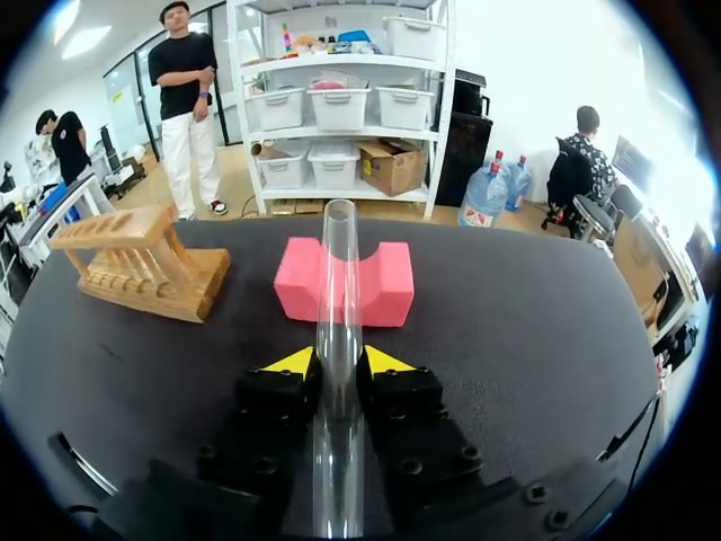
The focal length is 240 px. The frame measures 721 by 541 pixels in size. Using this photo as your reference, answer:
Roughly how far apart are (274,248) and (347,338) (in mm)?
127

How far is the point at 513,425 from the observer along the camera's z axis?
0.318 feet

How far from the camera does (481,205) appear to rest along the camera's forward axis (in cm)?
124.2

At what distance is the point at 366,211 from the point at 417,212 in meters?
0.35

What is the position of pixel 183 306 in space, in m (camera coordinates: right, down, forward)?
(-0.123, 0.033, 0.147)

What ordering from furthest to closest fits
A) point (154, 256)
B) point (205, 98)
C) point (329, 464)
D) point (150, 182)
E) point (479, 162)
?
point (150, 182), point (479, 162), point (205, 98), point (154, 256), point (329, 464)

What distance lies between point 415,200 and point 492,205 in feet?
1.66

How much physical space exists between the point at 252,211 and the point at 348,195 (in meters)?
0.72

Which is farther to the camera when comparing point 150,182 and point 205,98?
point 150,182

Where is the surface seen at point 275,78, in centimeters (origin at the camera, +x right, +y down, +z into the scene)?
(-50.9, -133.4, 128.8)

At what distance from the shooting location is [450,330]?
0.498 ft

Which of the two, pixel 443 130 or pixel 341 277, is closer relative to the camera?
pixel 341 277

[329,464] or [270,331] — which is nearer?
[329,464]

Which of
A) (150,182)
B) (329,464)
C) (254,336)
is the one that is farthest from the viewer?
(150,182)

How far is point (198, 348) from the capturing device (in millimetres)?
139

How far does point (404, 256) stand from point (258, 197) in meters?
1.56

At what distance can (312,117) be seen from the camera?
1.24m

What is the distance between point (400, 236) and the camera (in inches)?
8.76

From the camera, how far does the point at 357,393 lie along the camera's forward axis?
101mm

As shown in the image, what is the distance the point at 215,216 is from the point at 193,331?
1747mm

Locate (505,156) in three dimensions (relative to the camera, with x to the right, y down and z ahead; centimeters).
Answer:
(135.2, -90.1, 153.8)

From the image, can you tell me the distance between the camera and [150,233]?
3.87 inches

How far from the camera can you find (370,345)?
5.78 inches
